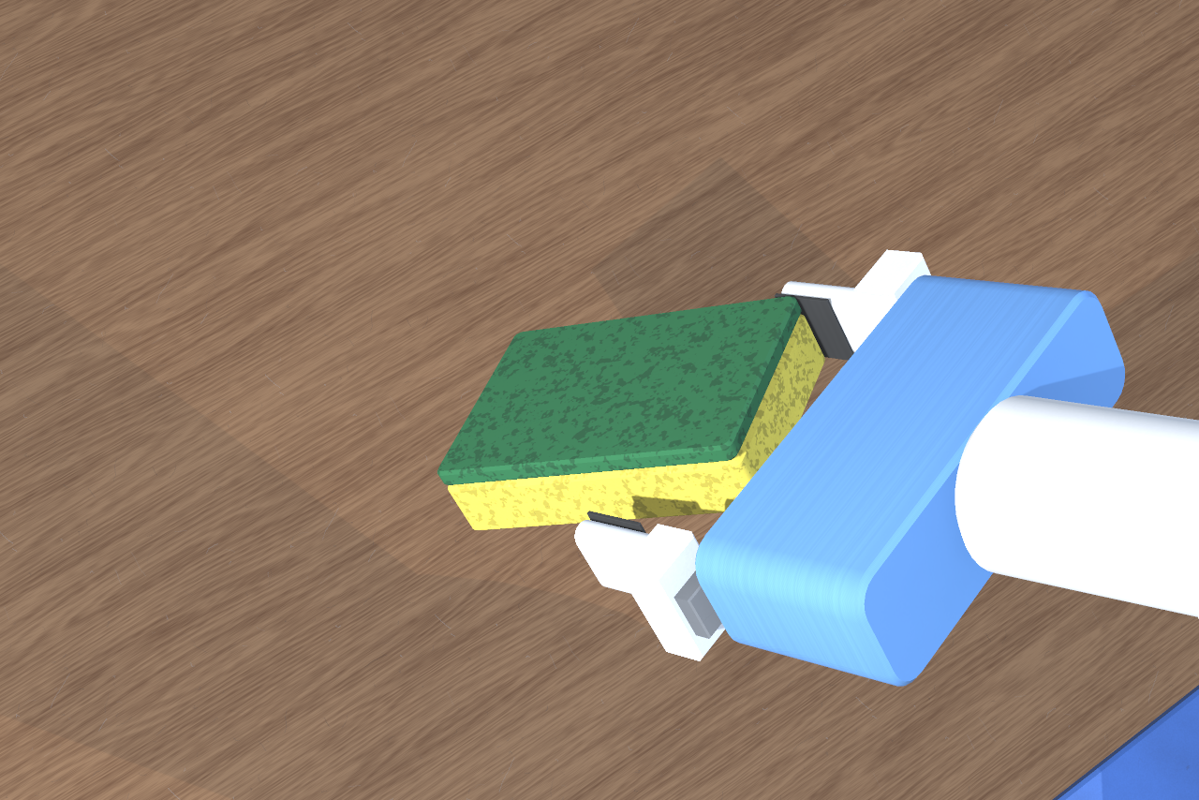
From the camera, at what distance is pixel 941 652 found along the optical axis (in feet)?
5.86

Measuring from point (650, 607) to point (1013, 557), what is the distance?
10.1cm

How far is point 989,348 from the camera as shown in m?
0.57

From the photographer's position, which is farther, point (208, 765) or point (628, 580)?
point (208, 765)

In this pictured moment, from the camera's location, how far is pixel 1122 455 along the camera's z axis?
507mm

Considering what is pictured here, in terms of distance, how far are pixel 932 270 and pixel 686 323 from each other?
1304mm

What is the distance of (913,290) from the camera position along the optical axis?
0.60m

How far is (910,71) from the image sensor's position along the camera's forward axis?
2.00 metres

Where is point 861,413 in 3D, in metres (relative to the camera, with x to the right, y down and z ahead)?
(0.070, 0.004, 0.571)

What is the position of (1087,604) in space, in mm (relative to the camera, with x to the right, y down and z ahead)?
(419, 176, 1824)

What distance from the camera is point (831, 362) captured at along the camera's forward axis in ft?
6.14

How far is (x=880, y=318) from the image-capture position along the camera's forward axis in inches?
24.56

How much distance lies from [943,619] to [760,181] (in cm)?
141.2

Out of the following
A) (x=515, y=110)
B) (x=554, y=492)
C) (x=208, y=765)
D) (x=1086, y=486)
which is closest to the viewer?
(x=1086, y=486)

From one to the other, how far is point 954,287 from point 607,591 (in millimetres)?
1178

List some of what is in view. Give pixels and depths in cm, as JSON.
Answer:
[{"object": "sponge", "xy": [633, 415], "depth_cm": 62.8}]

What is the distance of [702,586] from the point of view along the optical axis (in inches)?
22.08

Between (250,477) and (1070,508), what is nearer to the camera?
(1070,508)
